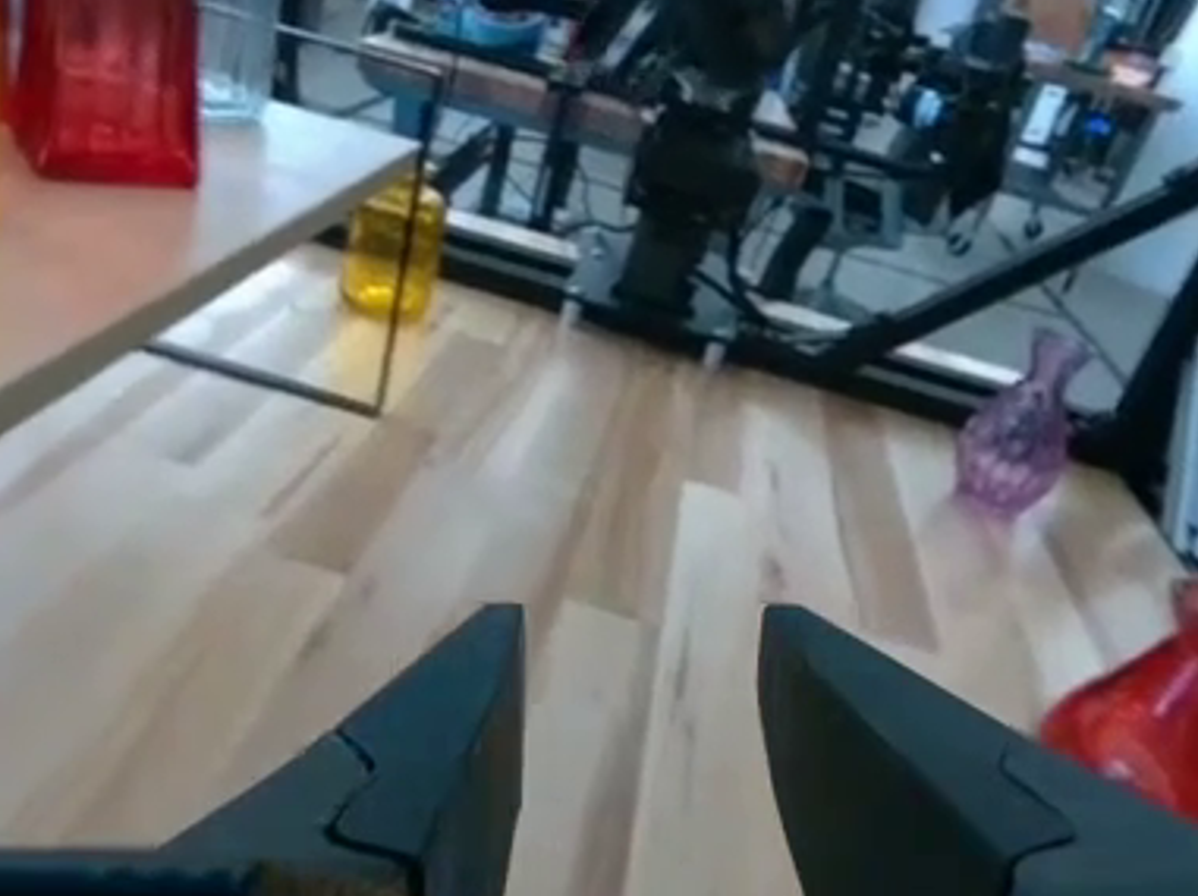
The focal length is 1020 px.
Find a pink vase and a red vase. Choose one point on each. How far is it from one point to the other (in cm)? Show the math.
Pink vase: at (1014, 435), depth ≈ 60.8 cm
Red vase: at (105, 99), depth ≈ 32.1 cm
Difference across the image ≈ 42.6 cm
Depth difference = 60.8 - 32.1 = 28.7 cm
Total distance = sqrt(difference across the image^2 + depth difference^2) = sqrt(42.6^2 + 28.7^2) = 51.4 cm
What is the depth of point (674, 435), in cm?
61.8
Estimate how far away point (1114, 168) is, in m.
4.614
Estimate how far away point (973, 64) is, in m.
2.056
